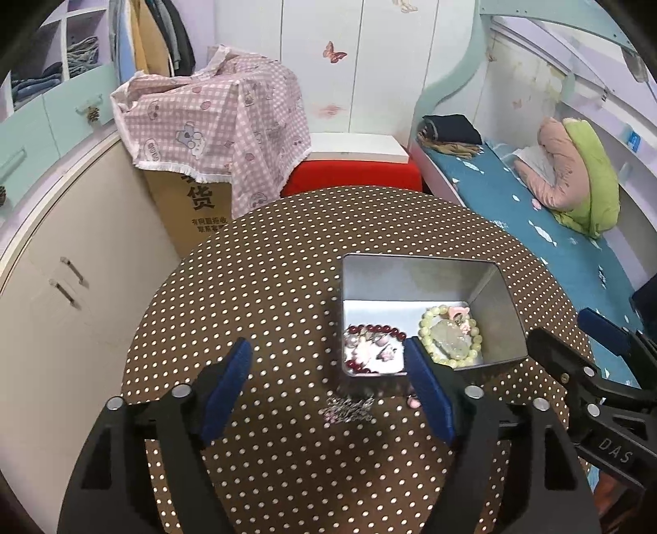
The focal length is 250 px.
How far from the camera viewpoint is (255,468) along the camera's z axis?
15.0 centimetres

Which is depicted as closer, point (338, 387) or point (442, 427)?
point (442, 427)

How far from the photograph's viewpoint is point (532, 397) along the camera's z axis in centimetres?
17.9

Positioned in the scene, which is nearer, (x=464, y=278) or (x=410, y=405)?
(x=410, y=405)

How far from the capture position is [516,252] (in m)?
0.309

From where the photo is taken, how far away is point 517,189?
1037 mm

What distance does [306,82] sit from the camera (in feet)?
3.611

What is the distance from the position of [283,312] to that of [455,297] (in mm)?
175

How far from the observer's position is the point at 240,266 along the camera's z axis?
0.901ft

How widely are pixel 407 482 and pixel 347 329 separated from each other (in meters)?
0.149

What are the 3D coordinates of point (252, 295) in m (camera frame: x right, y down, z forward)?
(-0.080, 0.020, 0.252)

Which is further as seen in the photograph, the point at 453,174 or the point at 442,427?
the point at 453,174

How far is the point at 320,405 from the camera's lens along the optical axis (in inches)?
7.38

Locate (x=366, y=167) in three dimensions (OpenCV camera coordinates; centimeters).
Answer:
(18.1, -53.5, 117.2)

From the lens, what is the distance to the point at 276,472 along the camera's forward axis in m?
0.150

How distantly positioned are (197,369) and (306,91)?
1.460 metres

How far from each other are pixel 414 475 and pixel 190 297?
0.901 ft

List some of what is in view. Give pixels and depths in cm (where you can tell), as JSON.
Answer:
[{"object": "dark red bead bracelet", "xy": [373, 329]}, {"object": "open silver tin", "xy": [423, 279], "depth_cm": 22.0}, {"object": "teal sheet", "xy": [554, 247]}, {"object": "brown polka-dot cloth", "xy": [266, 288], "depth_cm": 25.9}, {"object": "jade pendant", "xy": [447, 339], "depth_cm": 21.7}, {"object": "red stool", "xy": [353, 177], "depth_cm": 120.8}]
